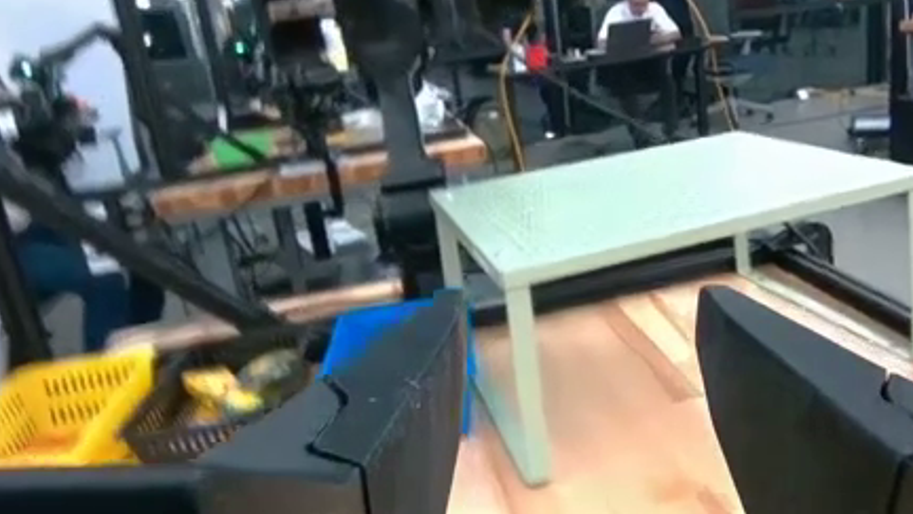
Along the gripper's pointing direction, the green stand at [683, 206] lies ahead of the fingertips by thirty-five centimetres.
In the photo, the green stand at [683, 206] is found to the right of the gripper.
